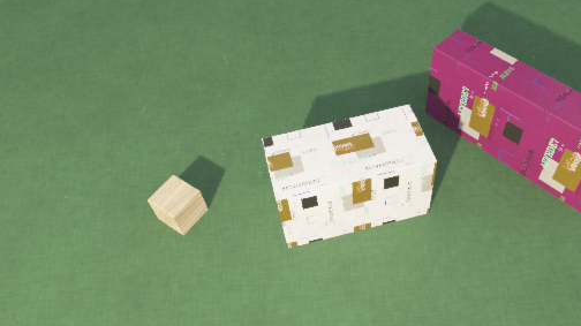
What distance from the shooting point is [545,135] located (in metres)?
0.450

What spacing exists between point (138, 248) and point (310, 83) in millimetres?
258

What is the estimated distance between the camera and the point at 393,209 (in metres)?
0.473

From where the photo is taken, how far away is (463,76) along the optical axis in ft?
1.593

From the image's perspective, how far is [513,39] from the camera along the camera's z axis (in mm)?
617

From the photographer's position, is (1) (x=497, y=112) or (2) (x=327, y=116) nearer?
(1) (x=497, y=112)

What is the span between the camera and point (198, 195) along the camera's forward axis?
49.9 centimetres

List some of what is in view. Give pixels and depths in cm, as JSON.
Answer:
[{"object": "cube", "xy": [178, 204], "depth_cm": 49.0}, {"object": "box", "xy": [351, 174], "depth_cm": 43.0}]

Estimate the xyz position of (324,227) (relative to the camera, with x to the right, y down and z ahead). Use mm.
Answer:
(30, 57, 472)

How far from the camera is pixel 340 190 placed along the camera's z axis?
433 millimetres

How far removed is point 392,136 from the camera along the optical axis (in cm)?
44.9

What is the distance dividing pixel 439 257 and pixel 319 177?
132mm

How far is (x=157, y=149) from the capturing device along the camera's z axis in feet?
1.899

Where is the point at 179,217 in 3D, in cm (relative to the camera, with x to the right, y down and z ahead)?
(-9.9, 4.9, 48.9)

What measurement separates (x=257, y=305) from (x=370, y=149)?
0.163 m

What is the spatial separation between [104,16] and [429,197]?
50.4cm
